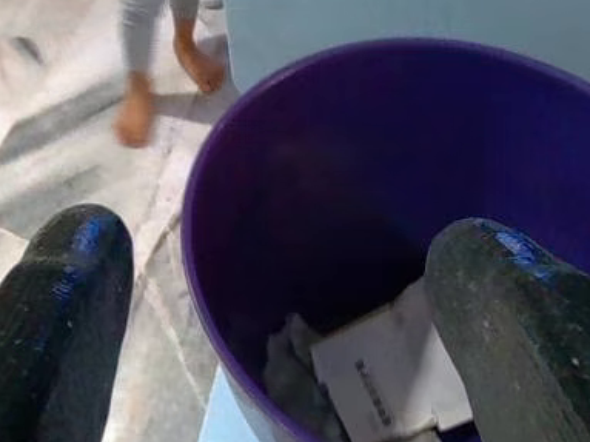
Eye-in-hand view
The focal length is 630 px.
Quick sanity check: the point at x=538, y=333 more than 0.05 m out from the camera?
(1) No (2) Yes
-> 2
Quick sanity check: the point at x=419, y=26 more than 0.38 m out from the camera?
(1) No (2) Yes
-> 2
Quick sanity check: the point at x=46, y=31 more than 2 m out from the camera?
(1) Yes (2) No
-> 2
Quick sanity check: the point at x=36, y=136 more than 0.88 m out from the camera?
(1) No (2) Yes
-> 2
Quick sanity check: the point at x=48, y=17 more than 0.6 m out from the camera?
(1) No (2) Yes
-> 2
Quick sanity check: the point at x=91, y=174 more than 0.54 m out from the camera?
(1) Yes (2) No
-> 1
